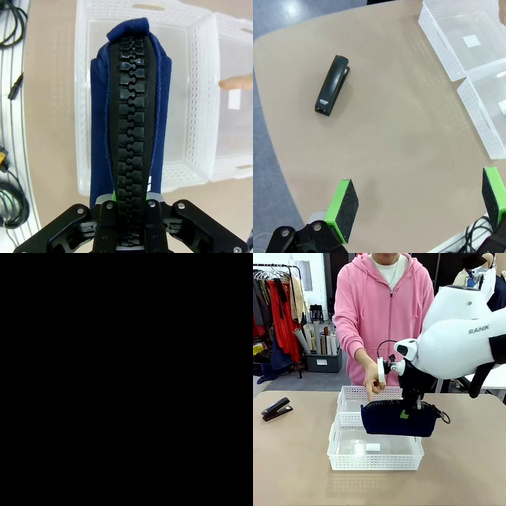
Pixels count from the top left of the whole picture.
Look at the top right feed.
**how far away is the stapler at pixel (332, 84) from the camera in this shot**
17.0 in

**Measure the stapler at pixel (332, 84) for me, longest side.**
4.7 in

